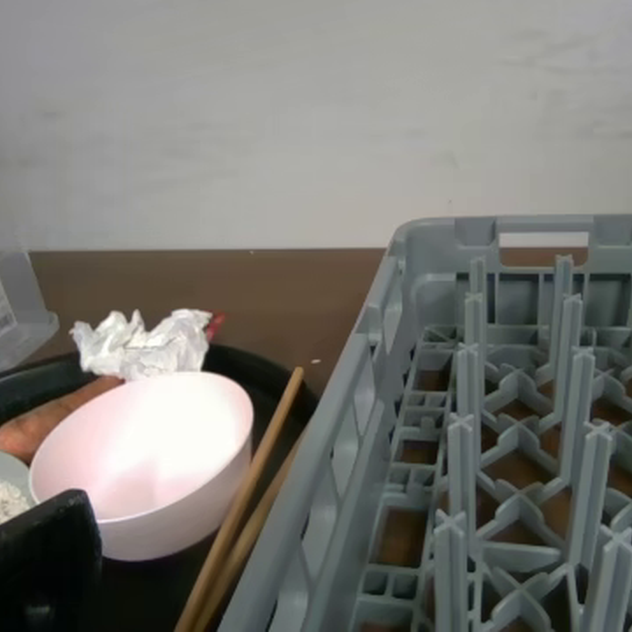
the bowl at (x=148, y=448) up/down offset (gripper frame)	154 millimetres down
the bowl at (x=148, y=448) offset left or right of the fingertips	137 millimetres left
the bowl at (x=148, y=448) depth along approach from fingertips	217 millimetres
